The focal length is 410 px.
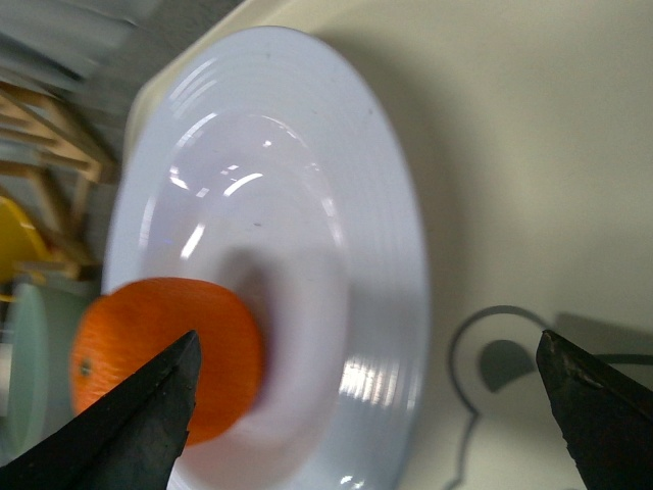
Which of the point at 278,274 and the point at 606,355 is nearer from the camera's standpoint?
the point at 606,355

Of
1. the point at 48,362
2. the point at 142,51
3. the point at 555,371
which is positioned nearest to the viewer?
the point at 555,371

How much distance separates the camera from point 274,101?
0.149 meters

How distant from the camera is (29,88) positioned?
489mm

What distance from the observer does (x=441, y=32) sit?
0.433 feet

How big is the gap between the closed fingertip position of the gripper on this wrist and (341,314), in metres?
0.046

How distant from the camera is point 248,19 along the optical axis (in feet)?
0.705

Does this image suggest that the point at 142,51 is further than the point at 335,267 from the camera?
Yes

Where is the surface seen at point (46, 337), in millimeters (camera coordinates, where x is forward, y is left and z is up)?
(277, 193, -60)

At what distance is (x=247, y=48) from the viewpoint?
0.502 feet

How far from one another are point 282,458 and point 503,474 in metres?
0.080

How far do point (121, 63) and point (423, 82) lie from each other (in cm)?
32.8

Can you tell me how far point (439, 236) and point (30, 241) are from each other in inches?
16.13

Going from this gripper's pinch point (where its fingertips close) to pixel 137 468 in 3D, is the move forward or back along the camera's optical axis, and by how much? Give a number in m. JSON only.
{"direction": "back", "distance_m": 0.026}

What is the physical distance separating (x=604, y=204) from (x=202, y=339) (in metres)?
0.128

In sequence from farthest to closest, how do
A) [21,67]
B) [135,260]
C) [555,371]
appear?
[21,67]
[135,260]
[555,371]

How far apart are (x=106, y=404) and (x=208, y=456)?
0.401 ft

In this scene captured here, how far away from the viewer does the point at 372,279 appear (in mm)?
112

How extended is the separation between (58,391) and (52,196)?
1.006ft

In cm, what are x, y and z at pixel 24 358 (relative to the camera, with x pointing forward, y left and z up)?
(34.1, 25.6, -9.3)

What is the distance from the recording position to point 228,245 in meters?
0.207

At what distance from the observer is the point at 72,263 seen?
370mm

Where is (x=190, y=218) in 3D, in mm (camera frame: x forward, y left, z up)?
(223, 75, 17)

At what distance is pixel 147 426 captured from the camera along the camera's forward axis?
7.7 centimetres

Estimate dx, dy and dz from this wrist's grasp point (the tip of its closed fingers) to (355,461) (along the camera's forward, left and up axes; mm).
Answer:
(11, 0, -36)

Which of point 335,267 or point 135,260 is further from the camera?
point 135,260

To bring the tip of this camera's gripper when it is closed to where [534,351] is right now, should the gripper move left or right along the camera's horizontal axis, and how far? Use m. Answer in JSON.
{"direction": "right", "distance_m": 0.047}
